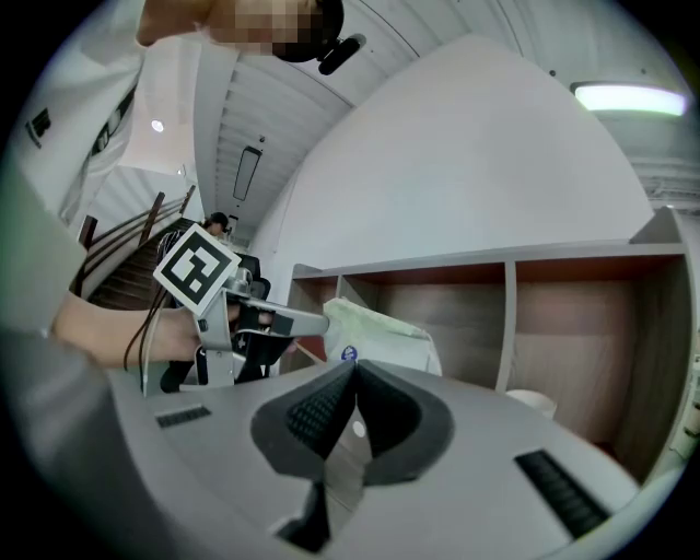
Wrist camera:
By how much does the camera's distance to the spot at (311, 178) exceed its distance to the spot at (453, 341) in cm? 92
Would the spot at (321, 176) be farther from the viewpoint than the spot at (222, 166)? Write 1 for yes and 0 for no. 0
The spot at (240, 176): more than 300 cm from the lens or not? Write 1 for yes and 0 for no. 0
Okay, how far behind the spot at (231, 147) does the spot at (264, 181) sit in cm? 67
